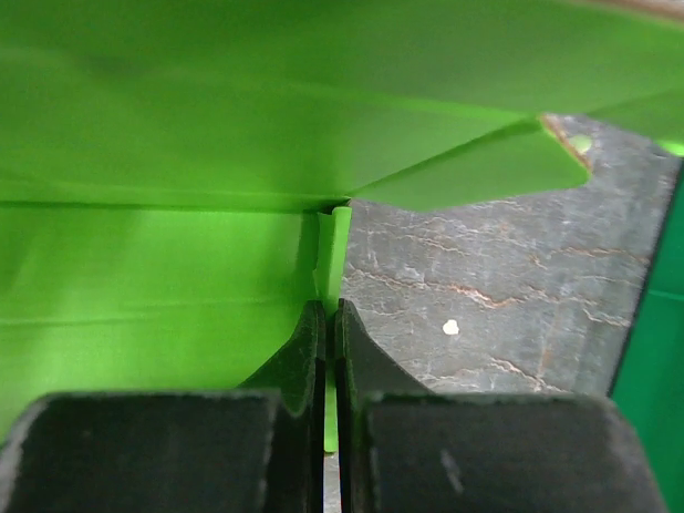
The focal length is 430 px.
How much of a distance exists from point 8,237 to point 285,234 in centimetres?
8.4

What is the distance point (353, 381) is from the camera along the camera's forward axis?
0.272 feet

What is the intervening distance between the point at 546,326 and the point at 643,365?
0.050 meters

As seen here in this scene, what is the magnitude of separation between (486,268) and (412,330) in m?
0.041

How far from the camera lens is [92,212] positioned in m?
0.135

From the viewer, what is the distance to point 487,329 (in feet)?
0.605

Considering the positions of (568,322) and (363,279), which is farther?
(568,322)

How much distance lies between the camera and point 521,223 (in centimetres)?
18.5

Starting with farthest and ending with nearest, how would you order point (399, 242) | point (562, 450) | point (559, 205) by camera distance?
point (559, 205), point (399, 242), point (562, 450)

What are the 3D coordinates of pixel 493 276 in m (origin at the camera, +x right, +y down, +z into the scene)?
(0.064, 0.008, 0.182)

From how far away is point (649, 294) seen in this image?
0.675 feet

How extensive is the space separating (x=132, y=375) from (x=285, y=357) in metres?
0.076

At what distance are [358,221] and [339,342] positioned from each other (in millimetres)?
63

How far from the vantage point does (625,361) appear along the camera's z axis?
20.7 centimetres

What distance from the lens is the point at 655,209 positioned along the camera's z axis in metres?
0.209

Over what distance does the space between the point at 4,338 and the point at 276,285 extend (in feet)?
0.282

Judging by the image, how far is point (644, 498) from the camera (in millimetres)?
30

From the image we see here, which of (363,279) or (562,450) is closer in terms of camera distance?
(562,450)

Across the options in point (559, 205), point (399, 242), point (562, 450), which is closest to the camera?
point (562, 450)

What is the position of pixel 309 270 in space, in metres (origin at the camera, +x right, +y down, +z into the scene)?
(-0.012, 0.005, 0.154)

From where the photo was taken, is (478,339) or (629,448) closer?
(629,448)

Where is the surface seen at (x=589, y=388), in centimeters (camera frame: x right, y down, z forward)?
(11.9, 6.3, 20.7)

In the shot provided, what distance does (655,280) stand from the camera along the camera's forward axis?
204 mm
